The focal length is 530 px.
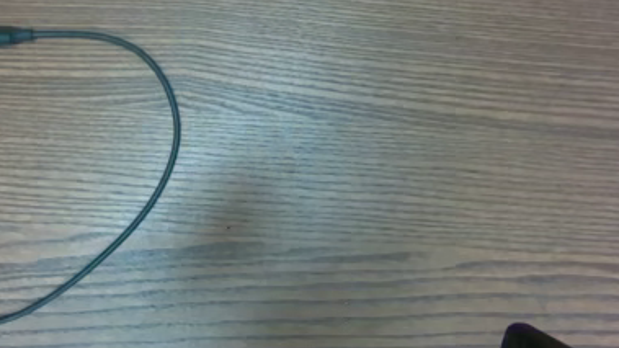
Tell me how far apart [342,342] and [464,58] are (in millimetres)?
196

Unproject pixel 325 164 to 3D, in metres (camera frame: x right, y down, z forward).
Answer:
(0.009, -0.006, 0.337)

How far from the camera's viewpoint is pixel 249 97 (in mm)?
332

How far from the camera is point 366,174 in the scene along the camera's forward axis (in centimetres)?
34.0

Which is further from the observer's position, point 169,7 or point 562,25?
point 562,25

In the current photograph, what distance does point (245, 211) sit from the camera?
1.080ft

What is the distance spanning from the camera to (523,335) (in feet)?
0.311

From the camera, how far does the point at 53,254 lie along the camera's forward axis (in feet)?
1.025

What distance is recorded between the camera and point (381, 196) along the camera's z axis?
0.341 metres

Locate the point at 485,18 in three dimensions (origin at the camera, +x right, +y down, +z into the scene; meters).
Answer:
(0.112, -0.101, 0.355)

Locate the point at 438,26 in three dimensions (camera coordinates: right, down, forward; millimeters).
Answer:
(82, -95, 350)

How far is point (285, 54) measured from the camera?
33.6 centimetres

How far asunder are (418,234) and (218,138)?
0.457 feet

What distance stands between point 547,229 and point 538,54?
112 mm

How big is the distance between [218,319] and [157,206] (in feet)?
0.259

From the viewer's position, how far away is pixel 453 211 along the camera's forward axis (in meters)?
0.347

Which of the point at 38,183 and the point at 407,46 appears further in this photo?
the point at 407,46

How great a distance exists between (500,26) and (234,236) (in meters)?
0.217

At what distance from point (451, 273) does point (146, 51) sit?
0.237 metres

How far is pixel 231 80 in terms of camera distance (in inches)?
13.03

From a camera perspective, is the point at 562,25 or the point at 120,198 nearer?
the point at 120,198
